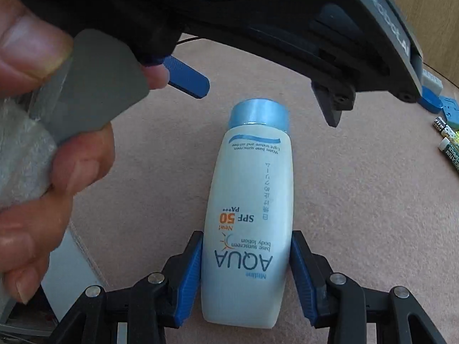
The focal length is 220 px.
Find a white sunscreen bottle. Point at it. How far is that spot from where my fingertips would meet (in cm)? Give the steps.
Where the fingertips would meet: pixel (247, 240), depth ≈ 12.9 cm
White sunscreen bottle: pixel (252, 200), depth ≈ 11.0 cm
Ahead = object depth - fingertip depth = 11.0 - 12.9 = -1.9 cm
Right of the fingertips ≈ 0.2 cm
Down from the fingertips ≈ -2.6 cm
Distance = √(ahead² + right² + down²) = √((-1.9)² + 0.2² + (-2.6)²) = 3.2 cm
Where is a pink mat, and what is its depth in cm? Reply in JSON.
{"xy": [370, 218], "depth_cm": 13.3}
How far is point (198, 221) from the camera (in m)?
0.136
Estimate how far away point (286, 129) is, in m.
0.144
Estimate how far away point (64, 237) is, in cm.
12.7
